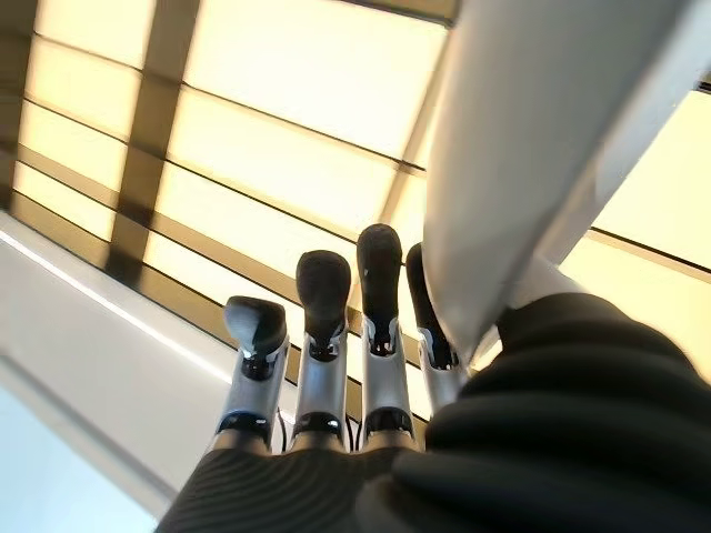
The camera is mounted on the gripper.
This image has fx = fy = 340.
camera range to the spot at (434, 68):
51.3 centimeters.
